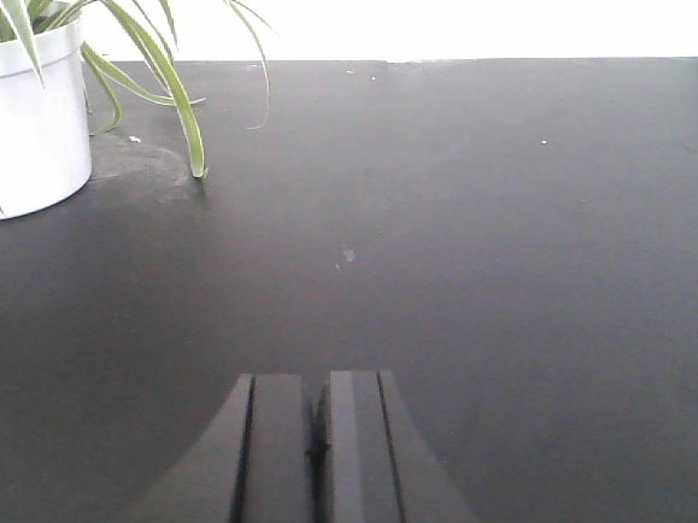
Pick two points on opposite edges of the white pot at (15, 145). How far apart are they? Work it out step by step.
Actual size: about 12.7 cm
Opposite edges: (8, 43), (21, 214)
Size in pixels = sqrt((21 - 8)^2 + (214 - 43)^2) = 171 px
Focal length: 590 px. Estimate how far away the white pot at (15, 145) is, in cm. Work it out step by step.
Distance from the camera = focal length * actual size / size in pixels = 590 * 12.7 / 171 = 43.8 cm
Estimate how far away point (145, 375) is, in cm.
31.7
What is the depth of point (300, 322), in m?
0.350
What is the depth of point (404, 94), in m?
0.677
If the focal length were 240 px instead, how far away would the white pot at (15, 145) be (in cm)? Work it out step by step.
Distance from the camera = focal length * actual size / size in pixels = 240 * 12.7 / 171 = 17.8 cm
